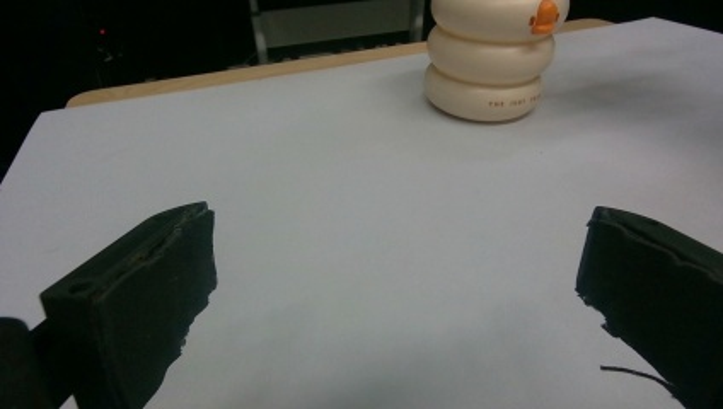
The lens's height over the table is 0.154 m.
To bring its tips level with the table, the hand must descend 0.074 m.
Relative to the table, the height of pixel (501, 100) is 0.024 m.
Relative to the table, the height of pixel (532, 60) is 0.054 m.
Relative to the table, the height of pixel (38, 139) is 0.000 m.
